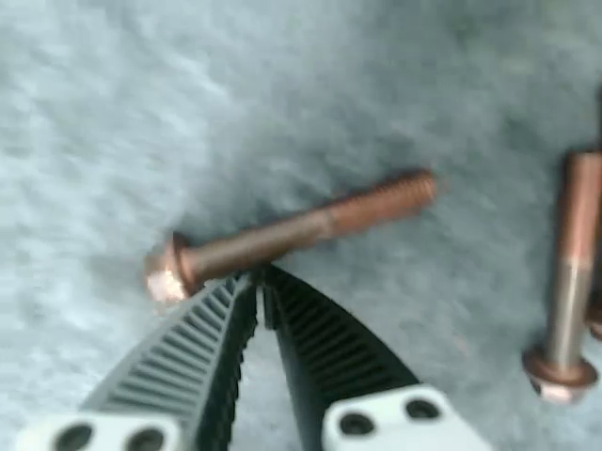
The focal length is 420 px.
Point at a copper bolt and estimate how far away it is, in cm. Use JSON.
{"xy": [302, 231], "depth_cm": 11.5}
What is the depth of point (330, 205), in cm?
11.6
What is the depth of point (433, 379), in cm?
14.2
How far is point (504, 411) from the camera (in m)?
0.15
